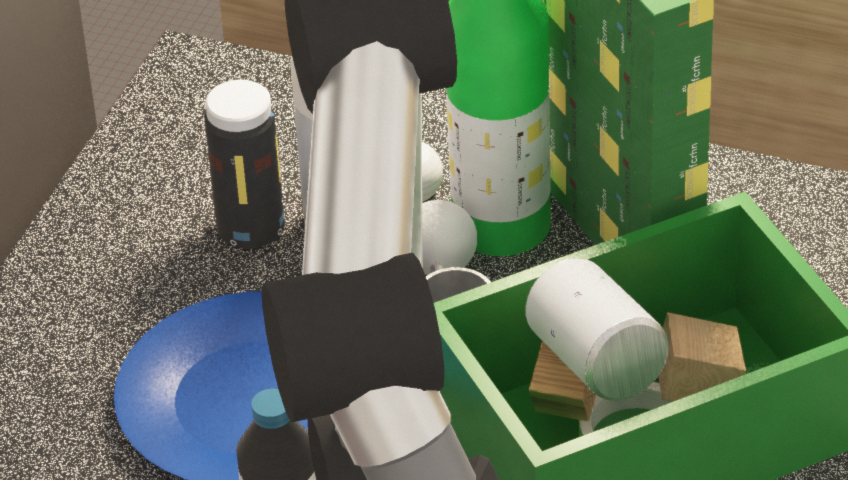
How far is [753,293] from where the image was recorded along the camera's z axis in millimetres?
2535

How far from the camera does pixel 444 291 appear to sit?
2.521 metres

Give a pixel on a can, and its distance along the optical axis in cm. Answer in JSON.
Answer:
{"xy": [596, 329], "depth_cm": 233.6}

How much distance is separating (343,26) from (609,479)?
0.620m

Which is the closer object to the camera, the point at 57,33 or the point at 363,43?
the point at 363,43

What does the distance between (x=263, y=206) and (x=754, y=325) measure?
1.440 feet

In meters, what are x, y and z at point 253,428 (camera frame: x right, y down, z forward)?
(-0.130, 0.144, 2.299)

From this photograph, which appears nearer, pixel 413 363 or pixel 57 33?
pixel 413 363

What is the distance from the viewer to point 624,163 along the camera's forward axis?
8.289 ft

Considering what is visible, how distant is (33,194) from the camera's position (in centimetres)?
293.2

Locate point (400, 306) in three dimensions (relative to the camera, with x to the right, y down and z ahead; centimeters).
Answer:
(-1.4, 3.9, 174.4)

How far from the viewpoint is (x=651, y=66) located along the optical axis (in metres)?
2.409

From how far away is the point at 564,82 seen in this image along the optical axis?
2586mm

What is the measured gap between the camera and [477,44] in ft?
8.170

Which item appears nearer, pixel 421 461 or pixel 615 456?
pixel 421 461

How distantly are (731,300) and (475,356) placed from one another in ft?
0.810

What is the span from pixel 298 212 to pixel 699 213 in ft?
1.299

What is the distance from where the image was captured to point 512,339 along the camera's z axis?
8.129 ft
